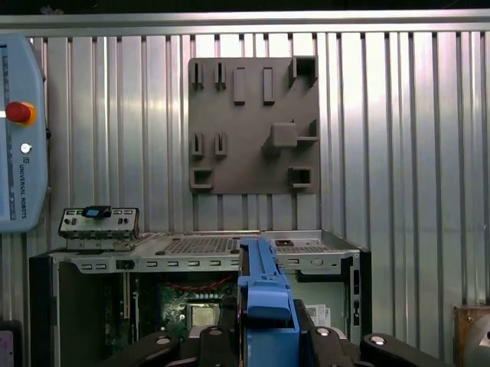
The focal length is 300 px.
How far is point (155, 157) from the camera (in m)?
0.486
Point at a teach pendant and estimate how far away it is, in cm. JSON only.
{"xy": [20, 138], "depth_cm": 44.0}
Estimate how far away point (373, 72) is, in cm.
49.3
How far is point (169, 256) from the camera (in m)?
0.317
